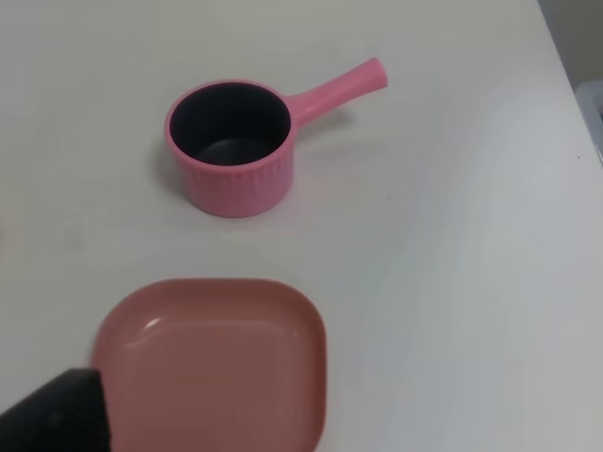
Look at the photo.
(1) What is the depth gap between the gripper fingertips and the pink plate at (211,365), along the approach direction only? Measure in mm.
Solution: 247 mm
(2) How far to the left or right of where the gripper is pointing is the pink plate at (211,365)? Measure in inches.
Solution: left by 3.4 in
